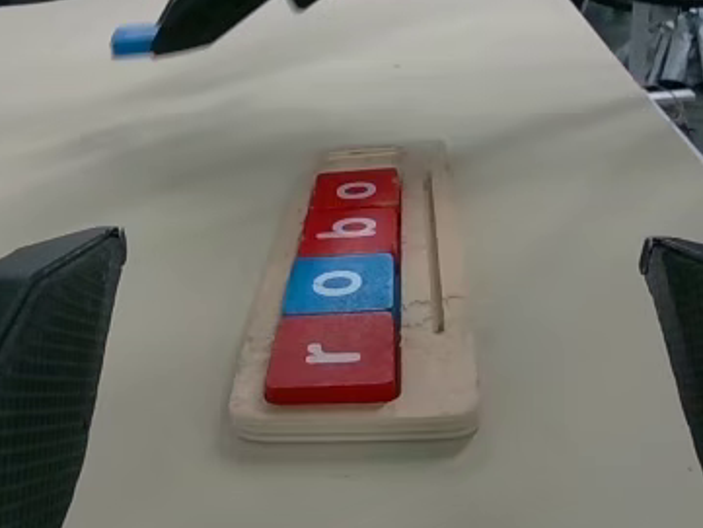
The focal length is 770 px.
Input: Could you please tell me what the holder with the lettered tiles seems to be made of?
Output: It seems to be made of light-coloured wood.
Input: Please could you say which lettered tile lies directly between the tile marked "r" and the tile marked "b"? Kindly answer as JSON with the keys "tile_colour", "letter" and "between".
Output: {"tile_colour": "blue", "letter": "o", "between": ["r", "b"]}
Input: how far apart the tray near (444, 384) and the point at (491, 491)
Use a full sentence.
Output: The actual distance between the tray near (444, 384) and the point at (491, 491) is close to 1.1 in.
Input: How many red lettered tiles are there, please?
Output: There are three red lettered tiles.
Input: Distance of the point at (491, 491) from the lens? Use a full sentence.
Output: The depth of the point at (491, 491) is 6.4 in.
Input: From where this photo was taken, how far away is the point at (501, 293)? Use a full sentence.
Output: From the viewpoint of this photo, the point at (501, 293) is 8.7 in away.
Input: So how far away from us is the tray near (444, 384) in this picture? Use a full sentence.
Output: Measured from the camera, the tray near (444, 384) is 7.1 in away.
